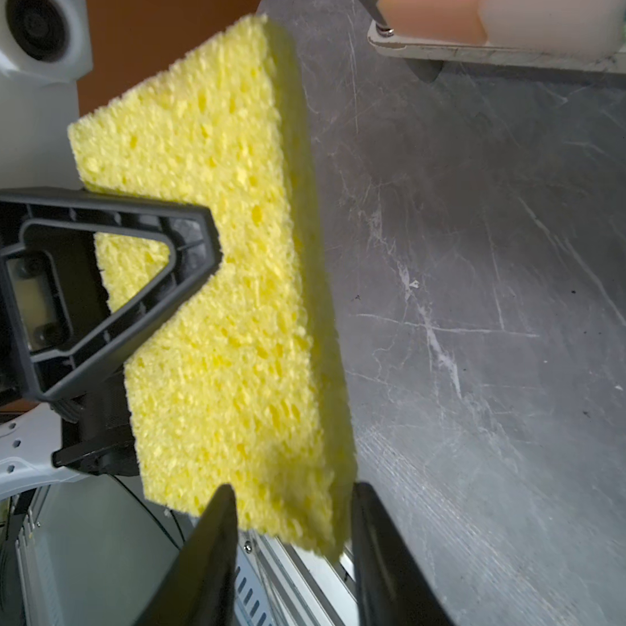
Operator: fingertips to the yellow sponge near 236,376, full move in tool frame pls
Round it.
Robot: 1 centimeter to the left, 2 centimeters up and 2 centimeters forward.
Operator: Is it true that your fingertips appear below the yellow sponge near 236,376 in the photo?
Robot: Yes.
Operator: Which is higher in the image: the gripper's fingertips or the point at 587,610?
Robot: In the image, the gripper's fingertips appear higher than the point at 587,610.
